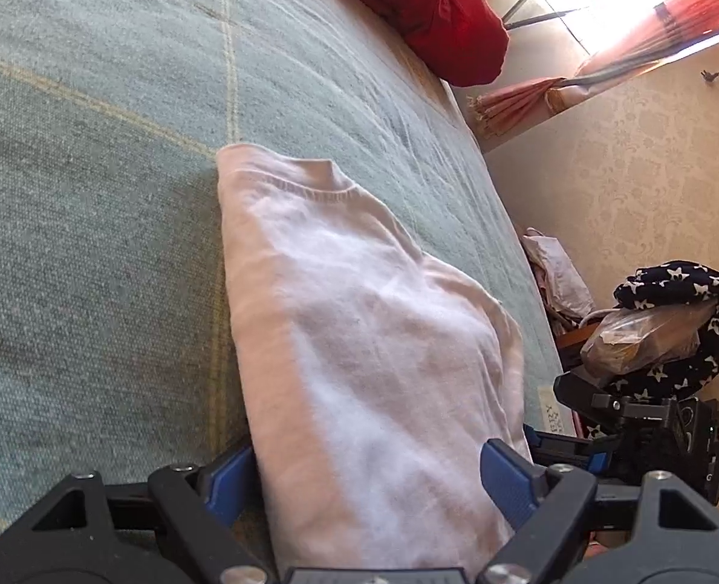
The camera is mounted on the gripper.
Of the green bed located at (48, 173) and the spot at pixel (644, 239), the one sitting further away is the spot at pixel (644, 239).
Measured from the camera, the closer of the spot at pixel (670, 270) and the spot at pixel (77, 378) is the spot at pixel (77, 378).
Depth-wise, of the spot at pixel (637, 123) and the spot at pixel (558, 95), the nearer is the spot at pixel (637, 123).
Taking depth into account, the spot at pixel (77, 378) and the green bed located at (48, 173) are 70 millimetres apart.
Between the spot at pixel (116, 486) and the spot at pixel (321, 425), the one closer to the camera is the spot at pixel (116, 486).
